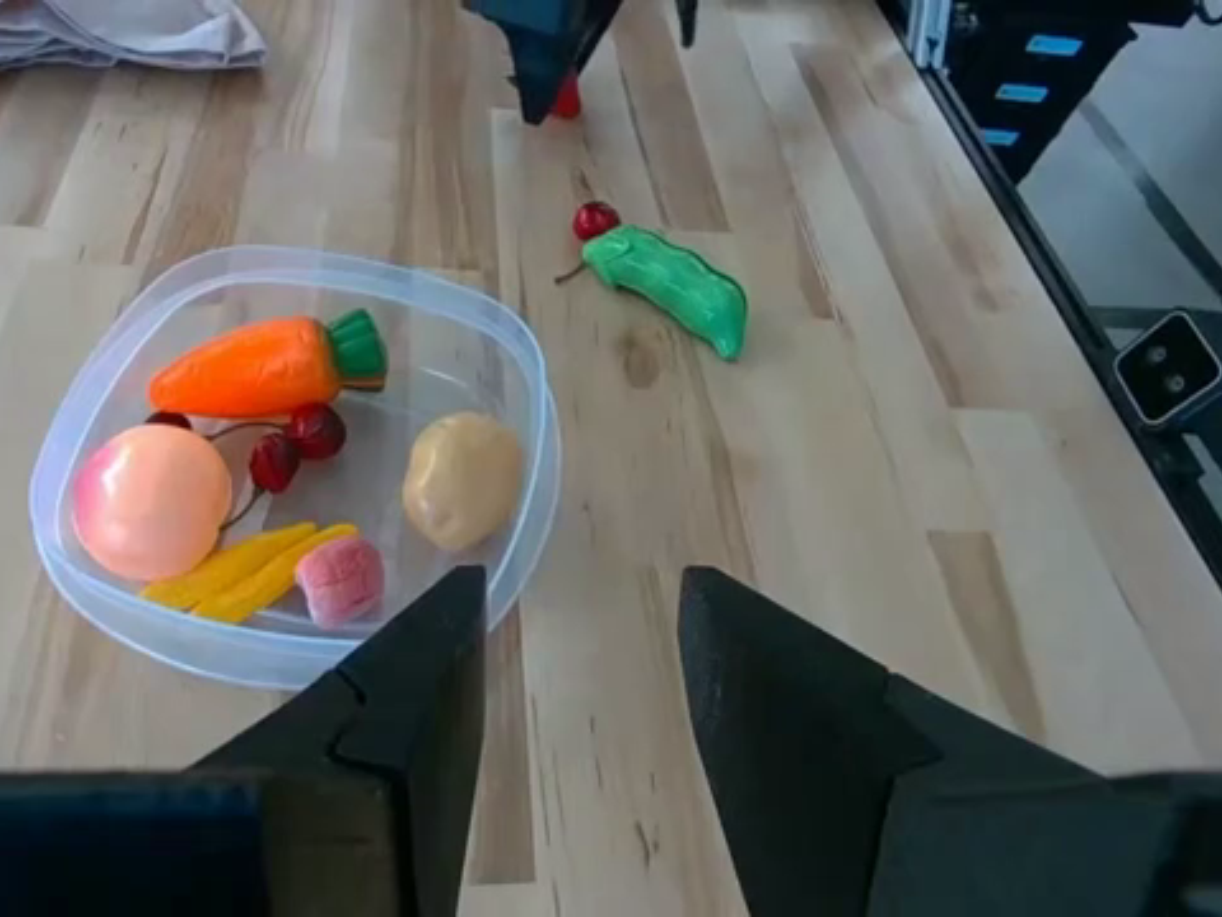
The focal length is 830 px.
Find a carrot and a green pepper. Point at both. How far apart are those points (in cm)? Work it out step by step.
Carrot: pixel (276, 368), depth ≈ 31.8 cm
Green pepper: pixel (645, 266), depth ≈ 41.3 cm
Difference in the image plane ≈ 16.9 cm
Depth difference = 41.3 − 31.8 = 9.5 cm
Total distance = √(difference in the image plane² + depth difference²) = √(16.9² + 9.5²) = 19.4 cm
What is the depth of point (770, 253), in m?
0.465
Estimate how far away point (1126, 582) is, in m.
0.362
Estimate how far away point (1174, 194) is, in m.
2.263
